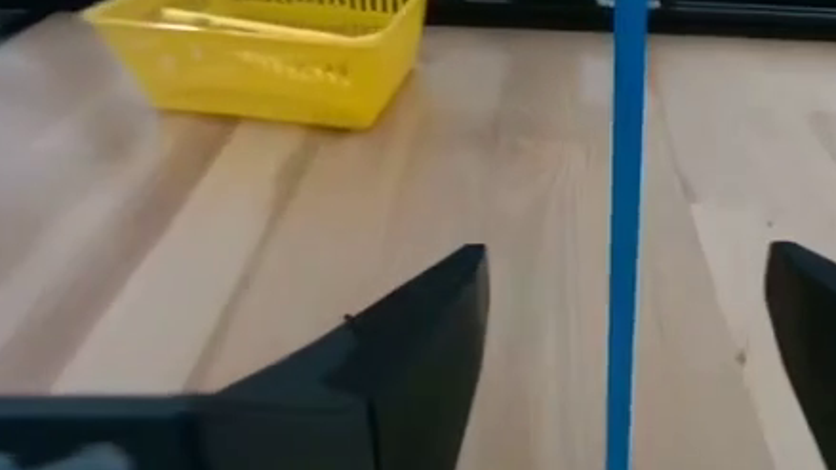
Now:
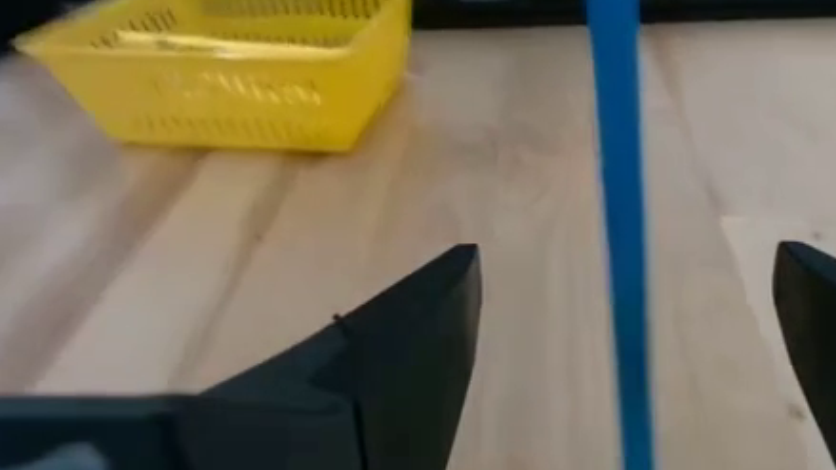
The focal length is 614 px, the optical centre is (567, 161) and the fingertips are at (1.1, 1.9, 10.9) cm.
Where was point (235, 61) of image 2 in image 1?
[273, 43]
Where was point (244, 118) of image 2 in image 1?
[277, 95]
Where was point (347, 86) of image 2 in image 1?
[372, 72]
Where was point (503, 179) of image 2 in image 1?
[505, 162]
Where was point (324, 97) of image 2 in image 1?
[352, 81]
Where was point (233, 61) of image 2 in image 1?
[272, 43]
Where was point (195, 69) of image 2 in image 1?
[236, 47]
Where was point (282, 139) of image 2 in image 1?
[309, 115]
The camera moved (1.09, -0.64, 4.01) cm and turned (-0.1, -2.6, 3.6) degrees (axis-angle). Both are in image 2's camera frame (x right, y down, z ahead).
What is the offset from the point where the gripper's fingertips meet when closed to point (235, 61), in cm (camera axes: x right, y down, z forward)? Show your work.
Match in image 1: (273, 43)
Lens distortion: small
Without the rotation = (273, 43) rotated by (0.1, 2.6, -3.6) degrees = (300, 62)
Disparity in x = 300 - 235 = 65 px
Pixels from centre = 300 - 567 = -267 px
Depth = (focal length * move right - pixels from centre * move ahead) / disparity = (614 * 1.09 - (-267) * 4.01) / 65 = (669.26 - (-1070.67)) / 65 = 1739.93 / 65 = 26.8 cm
Right of the camera ~ -14.7 cm
Down from the camera ~ -4.4 cm
From the fingertips = (right, down, depth) - fingertips = (-14.7, -4.4, 26.8) - (1.1, 1.9, 10.9) = (-15.8, -6.3, 15.9) cm
Would the fingertips close on that exact spot? no
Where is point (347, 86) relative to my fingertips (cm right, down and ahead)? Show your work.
Match in image 1: (372, 72)
Lens distortion: small
Without the rotation = (372, 72) rotated by (0.1, 2.6, -3.6) degrees = (397, 83)
Disparity in x = 397 - 347 = 50 px
Pixels from centre = 397 - 567 = -170 px
Depth = (focal length * move right - pixels from centre * move ahead) / disparity = (614 * 1.09 - (-170) * 4.01) / 50 = (669.26 - (-681.7)) / 50 = 1350.96 / 50 = 27.0 cm
Right of the camera = (x - centre x) * depth / focal length = (347 - 567) * 27.0 / 614 = -9.7 cm
Down from the camera = (y - centre y) * depth / focal length = (86 - 161) * 27.0 / 614 = -3.3 cm
From the fingertips = (right, down, depth) - fingertips = (-9.7, -3.3, 27.0) - (1.1, 1.9, 10.9) = (-10.8, -5.2, 16.1) cm
Would the fingertips close on that exact spot? no
